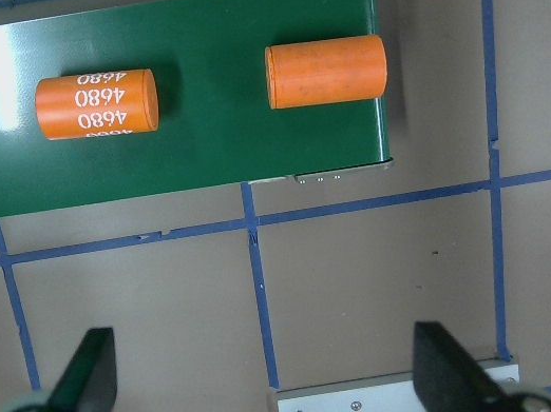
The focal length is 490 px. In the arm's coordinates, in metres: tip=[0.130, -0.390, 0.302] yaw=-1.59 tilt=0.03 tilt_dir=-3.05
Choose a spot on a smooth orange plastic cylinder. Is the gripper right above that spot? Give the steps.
Smooth orange plastic cylinder: at (339, 70)
Spot straight below the gripper: (237, 174)
Gap right in the picture: about 0.071 m
Gap up in the picture: about 0.091 m
Picture right, in the arm's axes = (cos(yaw), sin(yaw)) = (cos(-1.59), sin(-1.59)) = (-0.019, -1.000)
Picture up, in the arm's axes = (-sin(yaw), cos(yaw)) = (1.000, -0.019)
Move = gap right * picture right + gap up * picture up = 0.071 * (-0.019, -1.000) + 0.091 * (1.000, -0.019) = (0.090, -0.073) m
New position = tip + move = (0.130, -0.390) + (0.090, -0.073) = (0.220, -0.463) m
Distance to move = sqrt(0.090^2 + (-0.073)^2) = 0.116 m
Lined up (within 0.02 m)? 0.116 >= 0.02, so no
